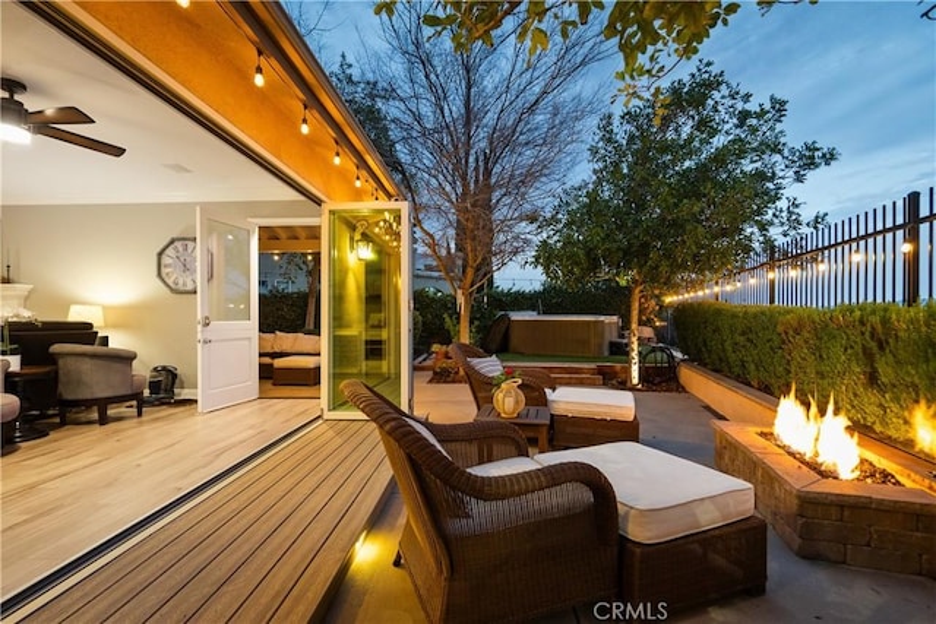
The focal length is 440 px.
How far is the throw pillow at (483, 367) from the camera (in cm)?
410.5
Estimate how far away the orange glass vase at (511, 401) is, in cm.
340.4
